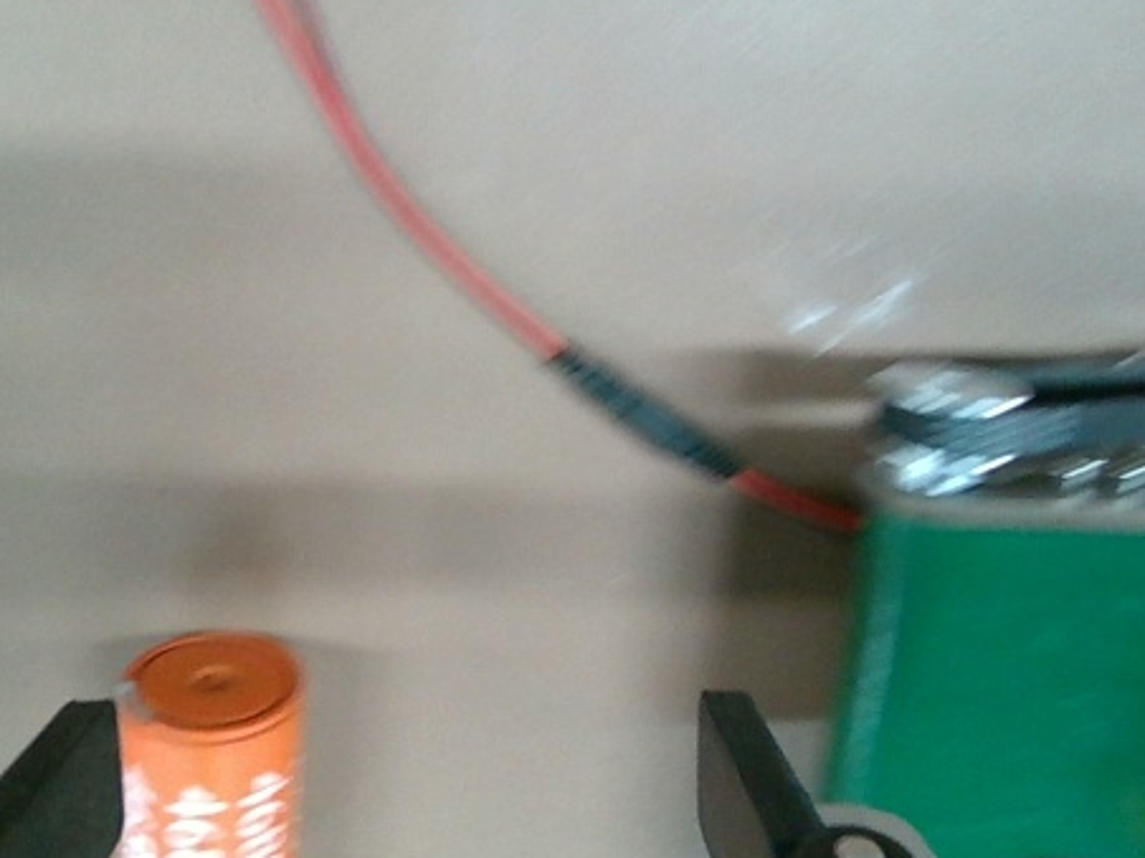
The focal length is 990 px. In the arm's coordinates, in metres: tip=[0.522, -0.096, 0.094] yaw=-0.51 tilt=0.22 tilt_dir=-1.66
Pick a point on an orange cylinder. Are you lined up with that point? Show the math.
Orange cylinder: pixel (211, 702)
Going straight down, the gripper lands at: (402, 471)
Error right in the picture: about -0.050 m
Error up in the picture: about -0.046 m
Picture right, in the arm's axes = (cos(yaw), sin(yaw)) = (cos(-0.51), sin(-0.51)) = (0.873, -0.488)
Picture up, in the arm's axes = (-sin(yaw), cos(yaw)) = (0.488, 0.873)
Move = error right * picture right + error up * picture up = -0.050 * (0.873, -0.488) + (-0.046) * (0.488, 0.873) = (-0.066, -0.016) m
New position = tip + move = (0.522, -0.096) + (-0.066, -0.016) = (0.456, -0.112) m
Length of the move = sqrt((-0.066)^2 + (-0.016)^2) = 0.068 m
Lined up (within 0.02 m)? 0.068 >= 0.02, so no
